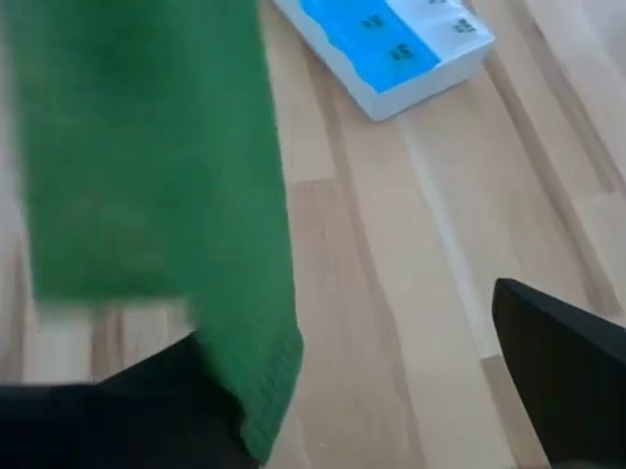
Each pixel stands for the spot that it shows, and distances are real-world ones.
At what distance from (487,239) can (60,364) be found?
20.9 centimetres

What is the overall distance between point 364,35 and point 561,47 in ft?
0.531

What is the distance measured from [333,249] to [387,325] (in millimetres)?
46

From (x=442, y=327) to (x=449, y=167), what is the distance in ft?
0.308

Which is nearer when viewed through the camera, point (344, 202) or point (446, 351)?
point (446, 351)

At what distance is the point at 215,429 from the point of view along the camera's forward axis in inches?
2.52

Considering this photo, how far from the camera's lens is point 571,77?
276 millimetres

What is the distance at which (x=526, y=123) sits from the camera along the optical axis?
10.09 inches

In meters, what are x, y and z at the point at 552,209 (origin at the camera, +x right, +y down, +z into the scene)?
(0.138, -0.015, 0.232)

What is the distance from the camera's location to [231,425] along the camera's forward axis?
70 millimetres

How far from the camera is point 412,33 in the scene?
0.234 metres

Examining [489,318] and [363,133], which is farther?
[363,133]

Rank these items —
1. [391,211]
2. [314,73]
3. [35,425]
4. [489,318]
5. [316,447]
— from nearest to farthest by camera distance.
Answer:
[35,425] → [316,447] → [489,318] → [391,211] → [314,73]

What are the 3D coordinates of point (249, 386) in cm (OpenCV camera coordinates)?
(-1.1, 2.7, 7.7)

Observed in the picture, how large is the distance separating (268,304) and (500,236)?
179mm

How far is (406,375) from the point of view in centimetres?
19.1

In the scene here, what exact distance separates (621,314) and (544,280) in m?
0.044

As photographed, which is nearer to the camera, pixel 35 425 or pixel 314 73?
pixel 35 425

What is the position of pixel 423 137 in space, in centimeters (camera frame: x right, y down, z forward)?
(6.6, -5.8, 24.6)

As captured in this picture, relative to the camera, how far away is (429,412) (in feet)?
0.608

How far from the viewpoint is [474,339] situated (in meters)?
0.200

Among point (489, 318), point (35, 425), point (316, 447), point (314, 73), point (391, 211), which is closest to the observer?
point (35, 425)

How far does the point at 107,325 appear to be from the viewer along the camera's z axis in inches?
7.64
